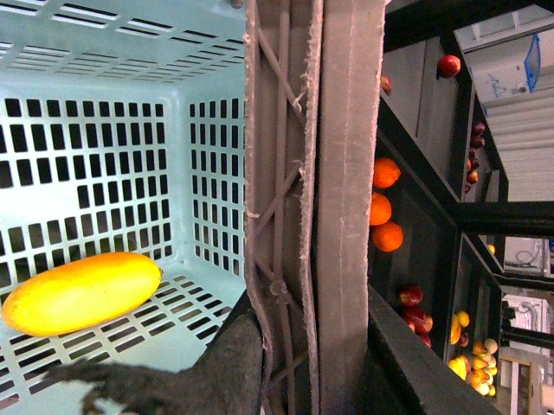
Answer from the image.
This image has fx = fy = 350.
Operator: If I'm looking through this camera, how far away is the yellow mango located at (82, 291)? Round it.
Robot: 28 centimeters
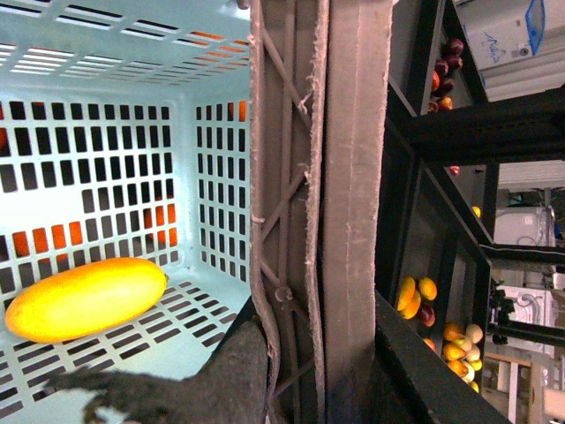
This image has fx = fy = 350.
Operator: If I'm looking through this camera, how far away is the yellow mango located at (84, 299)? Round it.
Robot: 28 centimeters
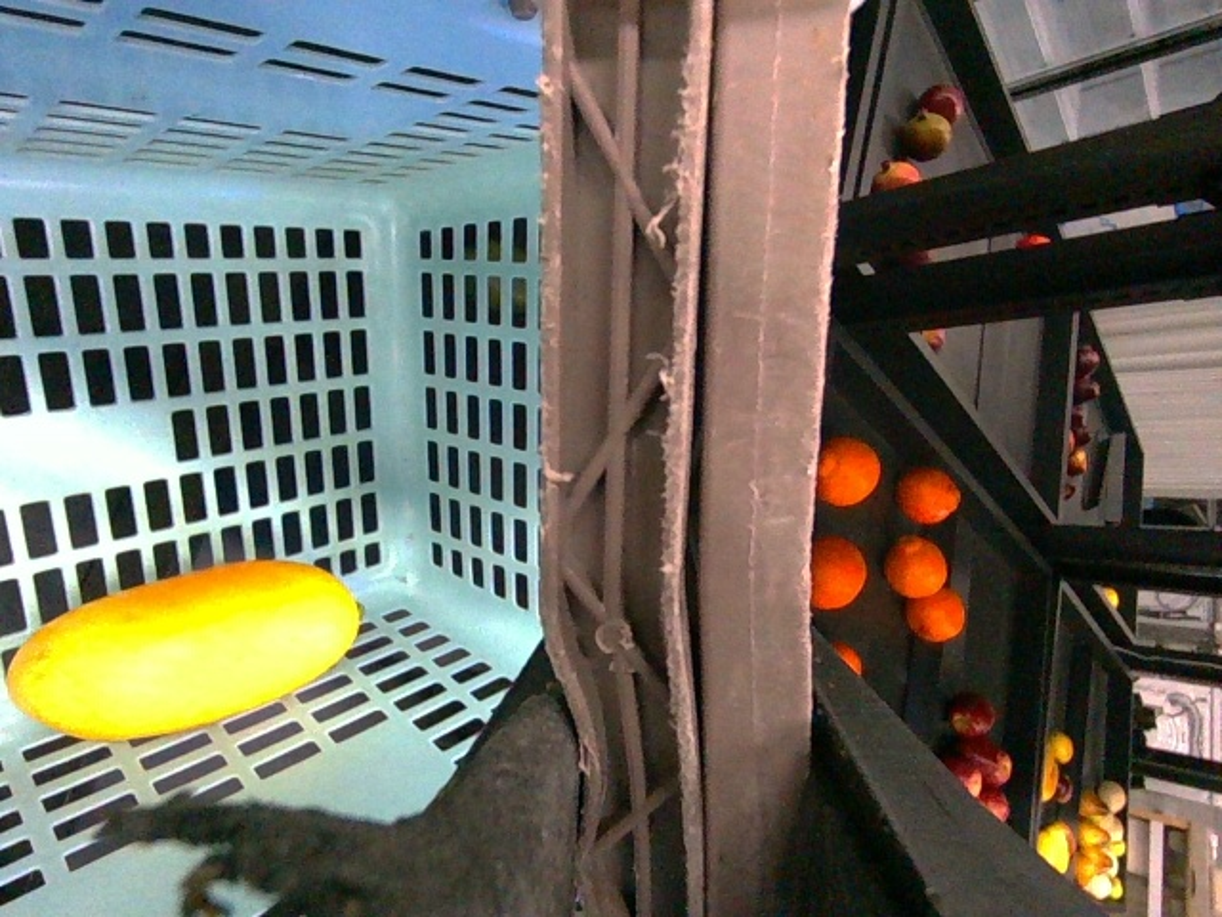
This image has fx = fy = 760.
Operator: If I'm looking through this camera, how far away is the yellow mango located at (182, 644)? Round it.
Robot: 28 centimeters
